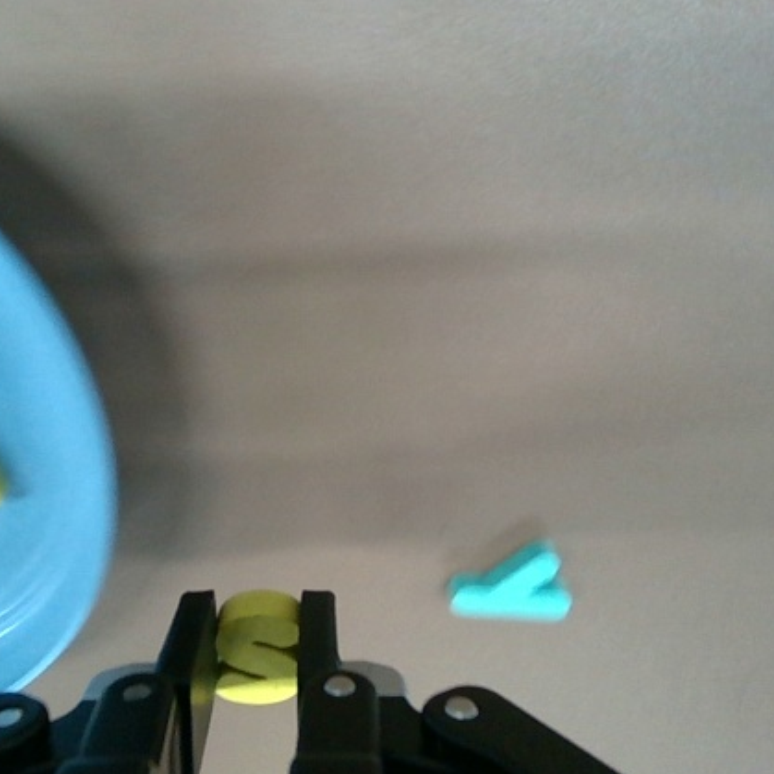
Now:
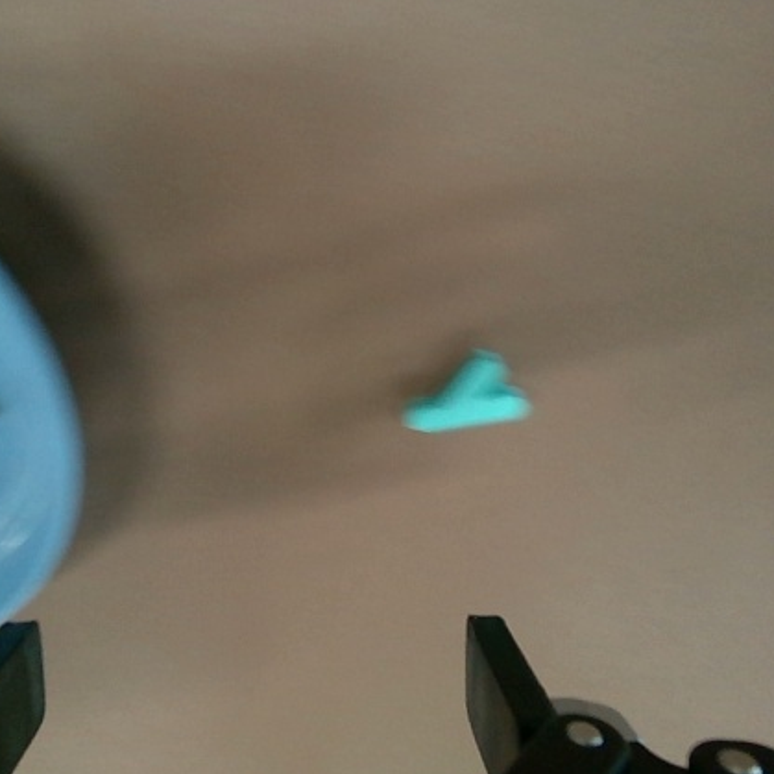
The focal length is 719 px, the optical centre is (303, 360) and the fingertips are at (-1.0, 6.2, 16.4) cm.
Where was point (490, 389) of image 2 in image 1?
[539, 583]
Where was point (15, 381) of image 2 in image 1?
[56, 469]
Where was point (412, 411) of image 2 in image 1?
[458, 588]
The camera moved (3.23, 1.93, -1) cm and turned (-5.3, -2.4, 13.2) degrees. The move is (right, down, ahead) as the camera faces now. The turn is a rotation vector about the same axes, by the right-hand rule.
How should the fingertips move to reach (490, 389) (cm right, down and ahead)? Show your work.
Same point in image 1: (539, 583)
Lens distortion: small
Corrected for the turn = (539, 583) rotated by (5.3, 2.4, -13.2) degrees = (605, 453)
Disparity in x = 605 - 490 = 115 px
Pixels from centre = 605 - 303 = 302 px
Depth = (focal length * move right - pixels from centre * move ahead) / disparity = (719 * 3.23 - 302 * (-1)) / 115 = (2322.37 - (-302)) / 115 = 2624.37 / 115 = 22.8 cm
Right of the camera = (x - centre x) * depth / focal length = (490 - 303) * 22.8 / 719 = 5.9 cm
Down from the camera = (y - centre y) * depth / focal length = (389 - 360) * 22.8 / 719 = 0.9 cm
Offset = (right, down, depth) - fingertips = (5.9, 0.9, 22.8) - (-1.0, 6.2, 16.4) = (6.9, -5.3, 6.4) cm
Between the fingers? no
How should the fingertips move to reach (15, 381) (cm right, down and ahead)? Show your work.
Same point in image 1: (56, 469)
Lens distortion: small
Corrected for the turn = (56, 469) rotated by (5.3, 2.4, -13.2) degrees = (115, 450)
Disparity in x = 115 - 15 = 100 px
Pixels from centre = 115 - 303 = -188 px
Depth = (focal length * move right - pixels from centre * move ahead) / disparity = (719 * 3.23 - (-188) * (-1)) / 100 = (2322.37 - 188) / 100 = 2134.37 / 100 = 21.3 cm
Right of the camera = (x - centre x) * depth / focal length = (15 - 303) * 21.3 / 719 = -8.5 cm
Down from the camera = (y - centre y) * depth / focal length = (381 - 360) * 21.3 / 719 = 0.6 cm
Offset = (right, down, depth) - fingertips = (-8.5, 0.6, 21.3) - (-1.0, 6.2, 16.4) = (-7.5, -5.6, 4.9) cm
Between the fingers? no
